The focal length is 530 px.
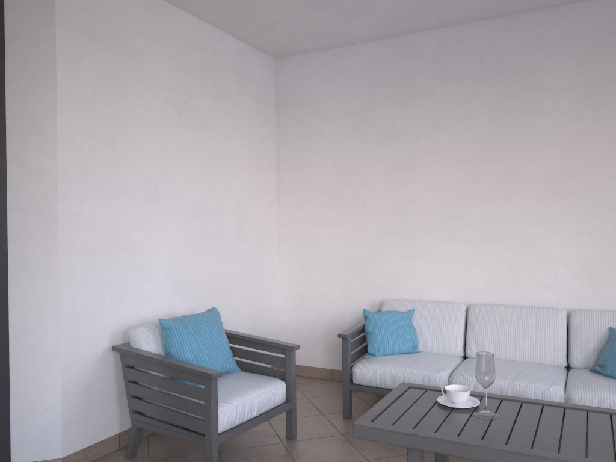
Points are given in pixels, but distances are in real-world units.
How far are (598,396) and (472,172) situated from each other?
1.80 m

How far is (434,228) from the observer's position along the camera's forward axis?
13.9 ft

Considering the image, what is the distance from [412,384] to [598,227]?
6.09ft

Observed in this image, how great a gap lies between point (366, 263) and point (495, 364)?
1375 mm

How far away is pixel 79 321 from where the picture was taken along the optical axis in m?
3.01

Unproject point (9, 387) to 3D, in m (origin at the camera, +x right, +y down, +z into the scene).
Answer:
(-1.58, 0.83, 2.83)

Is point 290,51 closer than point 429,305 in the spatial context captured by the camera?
No

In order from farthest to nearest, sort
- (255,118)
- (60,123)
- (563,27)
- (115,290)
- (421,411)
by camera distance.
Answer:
(255,118) > (563,27) > (115,290) > (60,123) > (421,411)

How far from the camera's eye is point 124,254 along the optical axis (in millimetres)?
3309

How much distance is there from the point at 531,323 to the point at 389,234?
129 centimetres

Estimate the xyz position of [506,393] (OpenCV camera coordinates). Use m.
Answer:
(1.20, 0.98, 3.22)

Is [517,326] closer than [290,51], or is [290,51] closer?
[517,326]

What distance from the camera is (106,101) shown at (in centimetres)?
319

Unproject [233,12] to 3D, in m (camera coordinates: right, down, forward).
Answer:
(-0.54, -1.58, 3.86)

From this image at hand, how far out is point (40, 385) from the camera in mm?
2875

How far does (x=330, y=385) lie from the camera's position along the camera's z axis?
14.8 feet

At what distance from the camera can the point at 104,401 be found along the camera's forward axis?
10.4 feet

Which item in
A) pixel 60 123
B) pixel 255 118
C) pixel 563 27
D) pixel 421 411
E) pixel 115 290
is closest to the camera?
pixel 421 411

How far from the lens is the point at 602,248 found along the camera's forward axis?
146 inches

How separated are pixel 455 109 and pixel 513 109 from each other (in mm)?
430

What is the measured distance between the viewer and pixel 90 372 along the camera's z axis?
10.1 ft

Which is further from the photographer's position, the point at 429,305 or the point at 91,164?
the point at 429,305

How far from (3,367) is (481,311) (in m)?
3.06
